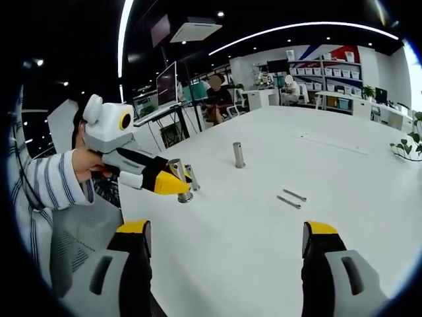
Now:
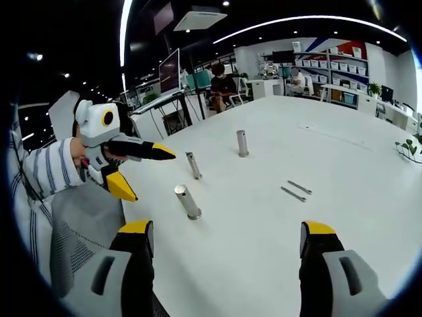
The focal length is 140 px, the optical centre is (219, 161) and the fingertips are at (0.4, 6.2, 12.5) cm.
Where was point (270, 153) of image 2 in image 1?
[265, 163]
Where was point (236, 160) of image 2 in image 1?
[233, 171]
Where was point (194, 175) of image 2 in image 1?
[193, 186]
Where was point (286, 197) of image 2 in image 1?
[282, 205]
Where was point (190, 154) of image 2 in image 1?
[189, 167]
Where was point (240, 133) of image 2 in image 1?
[236, 145]
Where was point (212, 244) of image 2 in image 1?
[211, 252]
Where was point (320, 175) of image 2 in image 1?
[315, 182]
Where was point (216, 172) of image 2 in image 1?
[214, 184]
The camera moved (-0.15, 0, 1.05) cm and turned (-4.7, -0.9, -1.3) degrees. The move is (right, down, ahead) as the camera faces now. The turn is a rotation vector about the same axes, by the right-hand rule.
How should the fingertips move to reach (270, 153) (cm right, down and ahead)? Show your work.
Same point in image 1: (265, 163)
Lens distortion: small
With the camera's turn undone = (265, 163) rotated by (4.7, 0.9, 1.3) degrees = (268, 153)
Shift in x = 268 − 270 = -2 px, too small to triangulate
Estimated depth ≈ 33.0 cm
Right of the camera ≈ 12.5 cm
Down from the camera ≈ -2.0 cm
From the fingertips = (right, down, depth) − fingertips = (12.5, -2.0, 33.0) − (0.4, 6.2, 12.5) = (12.1, -8.2, 20.5) cm
Between the fingers? no
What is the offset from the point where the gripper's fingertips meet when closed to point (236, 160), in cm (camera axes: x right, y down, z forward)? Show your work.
Same point in image 1: (233, 171)
Lens distortion: small
With the camera's turn undone = (233, 171) rotated by (4.7, 0.9, 1.3) degrees = (235, 160)
Shift in x = 235 − 236 = -1 px, too small to triangulate
Estimated depth ≈ 33.6 cm
Right of the camera = (x − centre x) × depth / focal length = (236 − 219) × 33.6 / 140 = 4.1 cm
Down from the camera = (y − centre y) × depth / focal length = (160 − 161) × 33.6 / 140 = -0.2 cm
From the fingertips = (right, down, depth) − fingertips = (4.1, -0.2, 33.6) − (0.4, 6.2, 12.5) = (3.7, -6.4, 21.1) cm
Between the fingers? no
